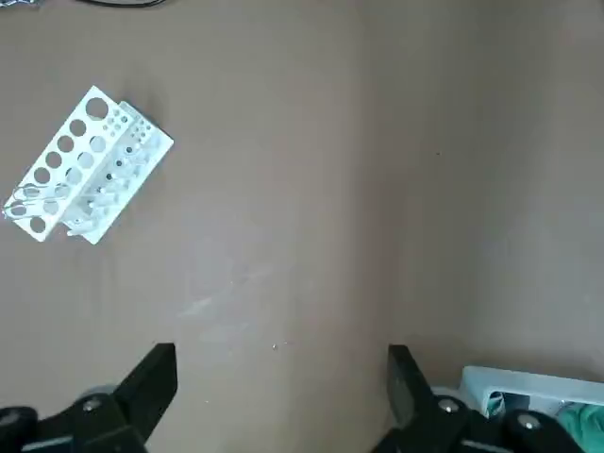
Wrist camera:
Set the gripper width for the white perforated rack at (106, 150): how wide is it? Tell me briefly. 0.141 metres
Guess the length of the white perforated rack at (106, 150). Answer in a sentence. My estimate is 0.240 metres.
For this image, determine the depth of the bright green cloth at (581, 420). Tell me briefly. About 0.615 metres.
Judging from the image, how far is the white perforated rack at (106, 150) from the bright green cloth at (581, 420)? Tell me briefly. Roughly 0.863 metres in a straight line.
